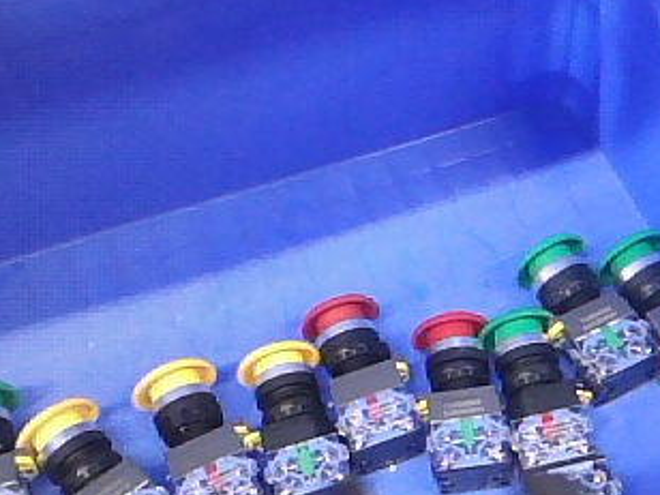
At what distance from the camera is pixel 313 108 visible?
0.535 m

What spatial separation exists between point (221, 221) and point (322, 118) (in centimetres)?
7.6

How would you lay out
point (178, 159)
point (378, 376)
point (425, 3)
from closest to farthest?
point (378, 376) → point (425, 3) → point (178, 159)

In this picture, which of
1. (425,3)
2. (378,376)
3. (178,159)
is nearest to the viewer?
(378,376)

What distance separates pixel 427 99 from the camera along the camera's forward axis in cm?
55.5

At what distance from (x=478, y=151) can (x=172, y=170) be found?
0.531 feet

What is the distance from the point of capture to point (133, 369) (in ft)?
1.685

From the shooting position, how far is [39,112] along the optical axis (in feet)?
1.601

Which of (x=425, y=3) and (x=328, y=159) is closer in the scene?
(x=425, y=3)

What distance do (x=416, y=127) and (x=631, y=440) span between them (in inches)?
8.14

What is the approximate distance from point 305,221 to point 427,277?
0.241 ft

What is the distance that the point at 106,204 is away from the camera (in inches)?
21.48

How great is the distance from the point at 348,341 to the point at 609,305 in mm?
121

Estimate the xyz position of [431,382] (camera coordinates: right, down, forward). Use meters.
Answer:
(0.045, 0.061, 0.467)

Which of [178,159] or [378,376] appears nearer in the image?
[378,376]

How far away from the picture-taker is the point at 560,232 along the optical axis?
533mm

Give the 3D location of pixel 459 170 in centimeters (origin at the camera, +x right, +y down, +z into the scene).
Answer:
(7.0, -4.2, 56.4)

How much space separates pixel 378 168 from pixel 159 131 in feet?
0.391

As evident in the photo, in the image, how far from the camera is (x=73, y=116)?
0.496 m

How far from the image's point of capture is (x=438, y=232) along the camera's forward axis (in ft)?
1.779

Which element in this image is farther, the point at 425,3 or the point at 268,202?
the point at 268,202

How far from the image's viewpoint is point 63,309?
537mm

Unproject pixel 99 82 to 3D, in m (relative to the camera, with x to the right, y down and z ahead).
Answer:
(-0.100, -0.072, 0.485)
